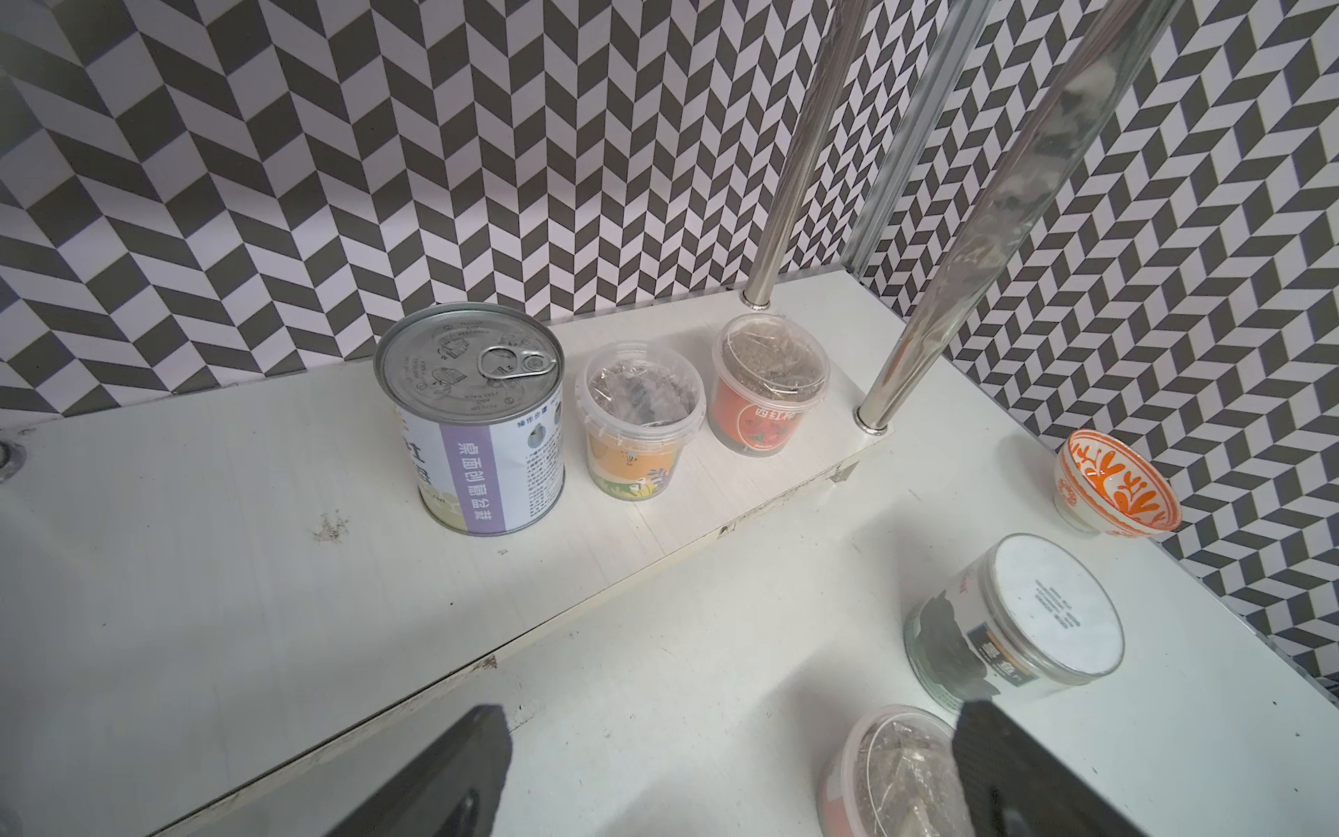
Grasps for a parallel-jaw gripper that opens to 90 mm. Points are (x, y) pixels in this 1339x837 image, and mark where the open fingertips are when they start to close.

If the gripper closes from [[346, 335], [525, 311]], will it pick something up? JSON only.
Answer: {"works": false, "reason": "misses"}

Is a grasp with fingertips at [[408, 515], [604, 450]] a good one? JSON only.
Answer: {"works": false, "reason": "slips"}

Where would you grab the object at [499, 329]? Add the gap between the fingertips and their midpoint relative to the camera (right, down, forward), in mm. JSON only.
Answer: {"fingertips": [[371, 420], [575, 404]], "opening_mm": 90, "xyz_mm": [-111, -16, 228]}

